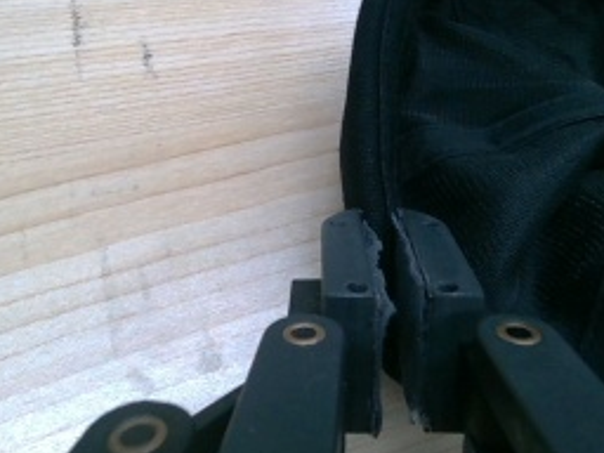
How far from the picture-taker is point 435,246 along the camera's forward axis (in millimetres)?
87

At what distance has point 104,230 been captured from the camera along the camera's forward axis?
0.139m

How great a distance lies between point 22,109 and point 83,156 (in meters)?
0.026

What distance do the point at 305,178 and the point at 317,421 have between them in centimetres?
10.0

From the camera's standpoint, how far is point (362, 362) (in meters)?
0.080

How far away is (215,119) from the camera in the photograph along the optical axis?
0.518ft

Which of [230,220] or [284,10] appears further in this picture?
[284,10]

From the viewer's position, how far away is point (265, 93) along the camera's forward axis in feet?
0.539

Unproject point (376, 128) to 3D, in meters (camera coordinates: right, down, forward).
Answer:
(0.015, -0.020, 0.106)

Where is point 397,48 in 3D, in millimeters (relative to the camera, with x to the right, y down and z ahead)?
(21, -40, 113)

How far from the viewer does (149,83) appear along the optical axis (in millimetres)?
163

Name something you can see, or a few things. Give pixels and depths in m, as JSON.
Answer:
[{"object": "cap", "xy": [591, 178], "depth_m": 0.114}]

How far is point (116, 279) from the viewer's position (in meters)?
0.133

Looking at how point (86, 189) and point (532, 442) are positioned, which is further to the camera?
point (86, 189)

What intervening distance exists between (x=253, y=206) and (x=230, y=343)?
3.9cm

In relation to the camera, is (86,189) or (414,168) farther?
(86,189)

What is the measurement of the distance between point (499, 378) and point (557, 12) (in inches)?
6.22

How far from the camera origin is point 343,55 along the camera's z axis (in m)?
0.174
